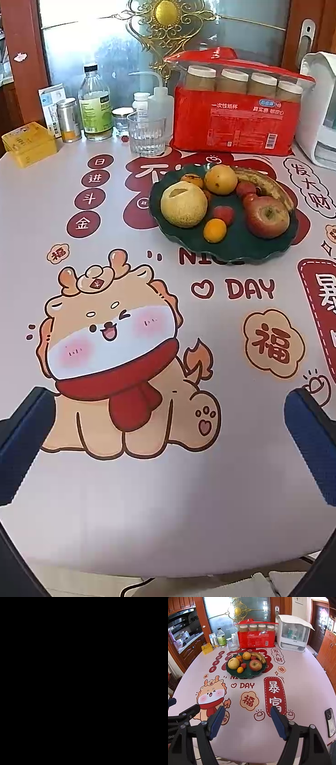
Q: Tell me the distance from the viewpoint to the pale yellow pear seen at (233,663).
A: It's about 0.411 meters away.
Q: Guess how far the round orange seen at (246,656) is from the lens.
A: Looks like 0.469 meters.
Q: Compute the depth of the spotted banana seen at (260,657) in camera coordinates.
A: About 0.452 meters.
Q: How far is the pale yellow pear seen at (233,663) located from the table seen at (305,687)?
A: Estimated: 0.417 meters.
Q: For this image, determine the depth of the plate seen at (247,674).
A: That's 0.421 meters.
Q: Please estimate how far the round orange seen at (246,656) lies from the plate seen at (247,674).
A: About 0.129 meters, straight-line.
Q: In this image, is the table seen at (305,687) over 0.5 meters away from the camera?
A: No.
